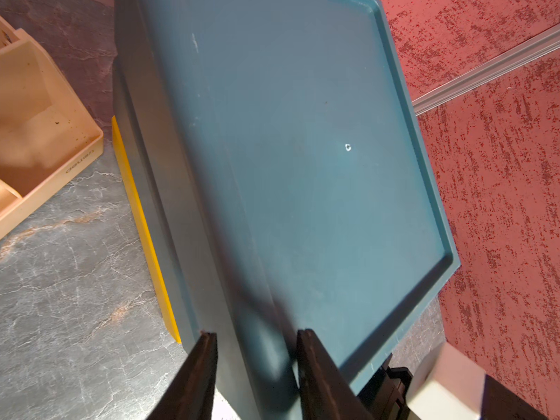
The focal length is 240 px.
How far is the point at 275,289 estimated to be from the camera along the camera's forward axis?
98mm

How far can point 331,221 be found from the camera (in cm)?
12.6

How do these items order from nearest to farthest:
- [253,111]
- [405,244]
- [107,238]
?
[253,111], [405,244], [107,238]

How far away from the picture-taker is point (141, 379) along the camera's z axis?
0.239m

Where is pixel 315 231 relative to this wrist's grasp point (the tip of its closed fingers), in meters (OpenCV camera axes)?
(0.027, -0.040, 0.023)

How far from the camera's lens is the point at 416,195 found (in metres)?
0.184

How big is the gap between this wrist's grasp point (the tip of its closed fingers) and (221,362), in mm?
33

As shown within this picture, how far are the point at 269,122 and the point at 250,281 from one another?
69 millimetres

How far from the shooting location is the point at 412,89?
2.207 ft

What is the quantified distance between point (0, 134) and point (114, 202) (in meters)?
0.106

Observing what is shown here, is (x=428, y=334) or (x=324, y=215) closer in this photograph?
(x=324, y=215)

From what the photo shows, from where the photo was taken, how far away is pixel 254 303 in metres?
0.086

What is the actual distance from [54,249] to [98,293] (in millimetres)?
58

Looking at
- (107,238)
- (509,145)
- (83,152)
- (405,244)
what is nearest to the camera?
(405,244)

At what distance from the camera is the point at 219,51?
0.333ft

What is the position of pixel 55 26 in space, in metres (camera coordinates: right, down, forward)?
(-0.250, -0.191, 0.236)

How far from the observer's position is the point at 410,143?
0.191m

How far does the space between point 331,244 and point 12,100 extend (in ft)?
0.903

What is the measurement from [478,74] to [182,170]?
794 millimetres

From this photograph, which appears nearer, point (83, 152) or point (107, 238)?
point (83, 152)

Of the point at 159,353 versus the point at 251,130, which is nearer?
the point at 251,130

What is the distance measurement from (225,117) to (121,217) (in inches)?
8.75

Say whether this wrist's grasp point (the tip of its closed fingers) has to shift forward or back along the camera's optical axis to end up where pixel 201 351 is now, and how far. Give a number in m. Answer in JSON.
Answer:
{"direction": "back", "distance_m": 0.017}

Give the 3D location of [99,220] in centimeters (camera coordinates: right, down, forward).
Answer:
(-19.6, 1.0, 23.6)

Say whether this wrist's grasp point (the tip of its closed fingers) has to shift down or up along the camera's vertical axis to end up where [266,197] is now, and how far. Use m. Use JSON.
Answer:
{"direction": "up", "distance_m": 0.055}

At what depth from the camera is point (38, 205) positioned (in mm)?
200

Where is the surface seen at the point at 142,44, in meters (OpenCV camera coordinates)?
(-0.058, -0.066, 0.094)
